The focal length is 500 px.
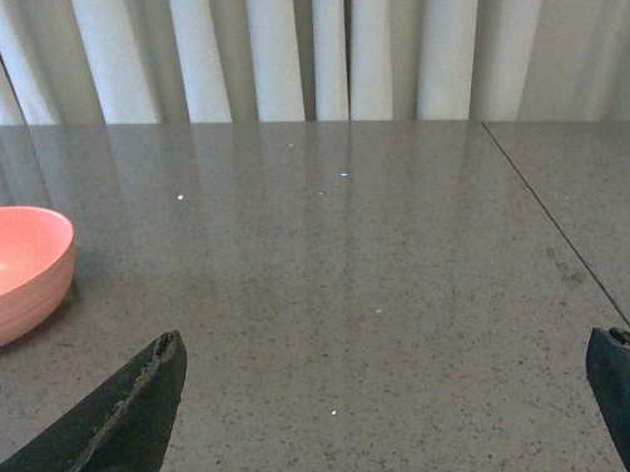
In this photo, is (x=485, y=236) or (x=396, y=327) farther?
(x=485, y=236)

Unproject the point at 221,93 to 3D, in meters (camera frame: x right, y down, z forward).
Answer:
(-0.135, -0.206, 0.722)

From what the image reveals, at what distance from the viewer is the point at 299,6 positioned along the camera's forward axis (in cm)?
66.5

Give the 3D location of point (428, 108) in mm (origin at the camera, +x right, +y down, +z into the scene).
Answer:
(165, -185, 714)

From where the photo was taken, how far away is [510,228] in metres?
0.450

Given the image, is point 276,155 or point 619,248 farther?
point 276,155

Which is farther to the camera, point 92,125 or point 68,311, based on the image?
point 92,125

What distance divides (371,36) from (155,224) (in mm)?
387

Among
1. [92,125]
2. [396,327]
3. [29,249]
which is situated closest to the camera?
[396,327]

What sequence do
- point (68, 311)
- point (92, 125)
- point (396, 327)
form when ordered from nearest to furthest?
1. point (396, 327)
2. point (68, 311)
3. point (92, 125)

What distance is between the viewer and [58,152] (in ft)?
2.098

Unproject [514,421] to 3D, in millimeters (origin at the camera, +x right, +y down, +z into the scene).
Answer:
(110, 102, 271)

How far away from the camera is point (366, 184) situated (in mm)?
537

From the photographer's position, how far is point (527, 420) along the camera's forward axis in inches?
10.70

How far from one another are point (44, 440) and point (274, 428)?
0.219 meters

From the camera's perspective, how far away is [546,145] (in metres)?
0.620

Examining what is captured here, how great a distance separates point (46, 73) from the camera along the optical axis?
72.2 cm

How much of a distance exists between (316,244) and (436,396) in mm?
183

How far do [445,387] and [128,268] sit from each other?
266 millimetres

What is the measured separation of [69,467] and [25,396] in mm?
280

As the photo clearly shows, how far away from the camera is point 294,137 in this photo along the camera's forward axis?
0.663m

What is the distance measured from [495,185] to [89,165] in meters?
0.468

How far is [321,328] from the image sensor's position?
342 mm
